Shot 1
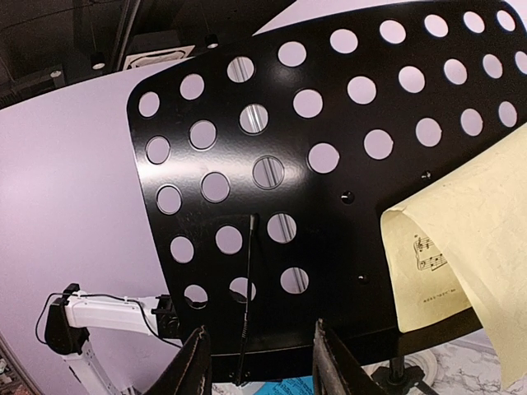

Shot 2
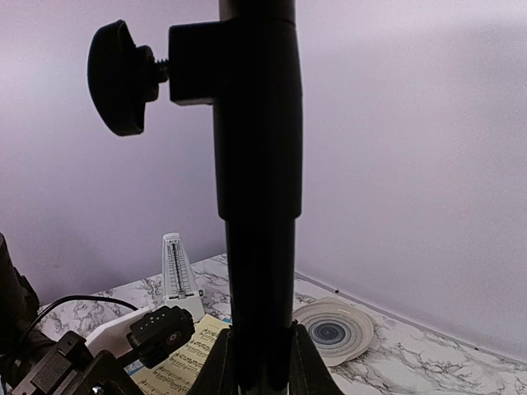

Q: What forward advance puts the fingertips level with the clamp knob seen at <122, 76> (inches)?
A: 0.6
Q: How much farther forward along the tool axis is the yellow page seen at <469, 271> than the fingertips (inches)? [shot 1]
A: 1.1
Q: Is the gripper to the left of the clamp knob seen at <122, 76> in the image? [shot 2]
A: No.
